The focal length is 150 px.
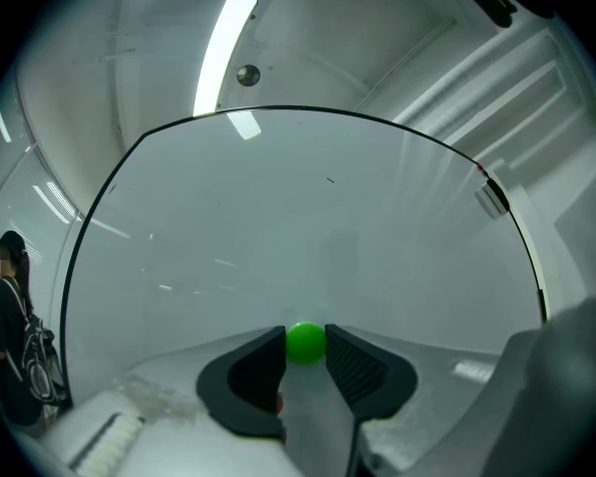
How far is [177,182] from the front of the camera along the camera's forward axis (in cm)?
16.7

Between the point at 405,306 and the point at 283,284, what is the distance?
0.383 ft

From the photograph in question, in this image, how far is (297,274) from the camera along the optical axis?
0.12 metres

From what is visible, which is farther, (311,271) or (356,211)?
(356,211)

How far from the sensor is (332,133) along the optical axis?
24.5 cm

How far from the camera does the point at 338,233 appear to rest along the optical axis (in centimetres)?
14.7

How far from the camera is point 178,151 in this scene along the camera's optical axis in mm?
201

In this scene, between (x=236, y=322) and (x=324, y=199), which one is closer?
(x=236, y=322)

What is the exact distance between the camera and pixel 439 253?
147 mm

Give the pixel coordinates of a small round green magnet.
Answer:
(304, 344)

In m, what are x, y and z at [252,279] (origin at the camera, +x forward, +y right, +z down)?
(0.121, -0.038, 0.034)

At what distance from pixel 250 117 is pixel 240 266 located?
0.31 m

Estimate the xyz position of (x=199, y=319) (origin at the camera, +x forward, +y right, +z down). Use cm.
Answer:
(10.1, -8.1, 6.5)

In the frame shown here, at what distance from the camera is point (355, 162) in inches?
8.13

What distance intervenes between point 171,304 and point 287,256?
114 mm

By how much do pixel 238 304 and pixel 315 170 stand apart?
0.18 m

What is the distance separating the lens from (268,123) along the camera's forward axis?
0.816ft

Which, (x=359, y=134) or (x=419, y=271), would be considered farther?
(x=359, y=134)

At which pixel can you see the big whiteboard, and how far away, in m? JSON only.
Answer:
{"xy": [306, 229], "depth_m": 0.146}
